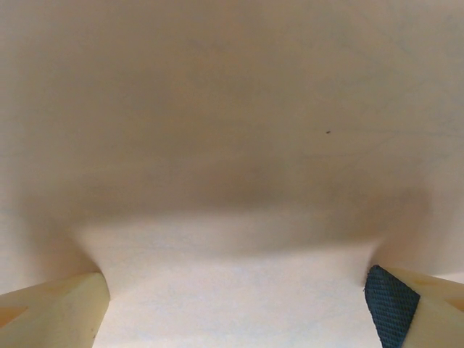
Q1. Hey, is the hand aimed at the paper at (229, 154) to within about 3 centimetres? True or false?
A1. false

